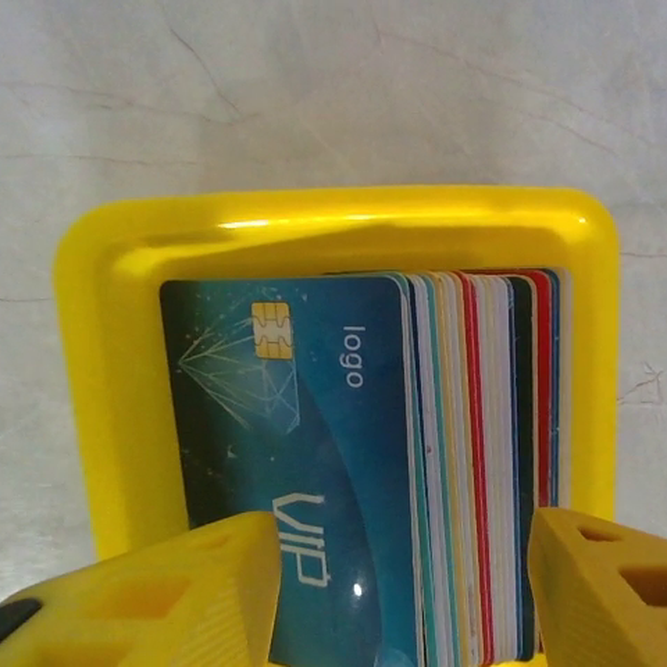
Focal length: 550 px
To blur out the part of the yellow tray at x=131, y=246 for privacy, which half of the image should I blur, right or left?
left
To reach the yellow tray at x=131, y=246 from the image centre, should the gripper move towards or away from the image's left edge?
towards
